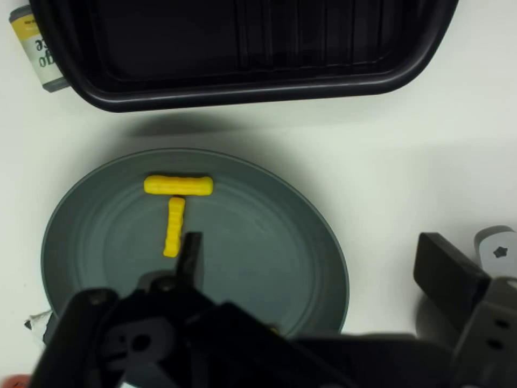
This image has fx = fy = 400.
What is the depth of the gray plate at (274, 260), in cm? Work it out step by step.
Actual span ~ 22.5 cm
Opposite edges: (47, 225), (341, 251)
Apparent span = sqrt((341 - 47)**2 + (251 - 225)**2) = 295 px
Depth = focal length * actual span / apparent span = 400 * 22.5 / 295 = 30.5 cm
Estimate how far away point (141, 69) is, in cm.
28.6
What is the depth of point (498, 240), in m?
0.311
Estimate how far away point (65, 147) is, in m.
0.320
